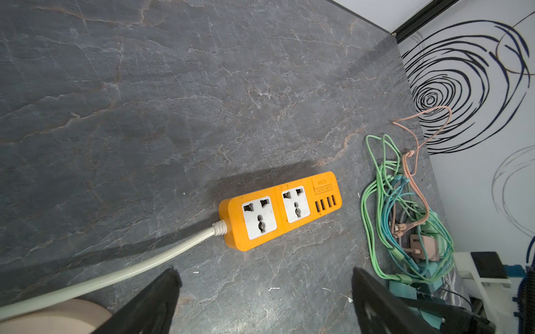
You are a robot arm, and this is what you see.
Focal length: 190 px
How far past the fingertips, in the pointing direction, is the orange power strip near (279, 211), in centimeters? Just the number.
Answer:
10.1
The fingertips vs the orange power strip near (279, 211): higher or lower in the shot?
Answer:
lower
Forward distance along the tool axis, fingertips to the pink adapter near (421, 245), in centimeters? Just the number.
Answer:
19.0
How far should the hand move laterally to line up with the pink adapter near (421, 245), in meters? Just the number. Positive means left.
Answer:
-0.297
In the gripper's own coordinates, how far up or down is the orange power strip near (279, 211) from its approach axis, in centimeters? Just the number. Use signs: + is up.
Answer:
-4.0
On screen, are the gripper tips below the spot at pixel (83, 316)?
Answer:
no
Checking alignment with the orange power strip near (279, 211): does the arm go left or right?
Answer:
right
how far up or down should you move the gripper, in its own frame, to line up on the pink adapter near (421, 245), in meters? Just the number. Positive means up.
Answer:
-0.190
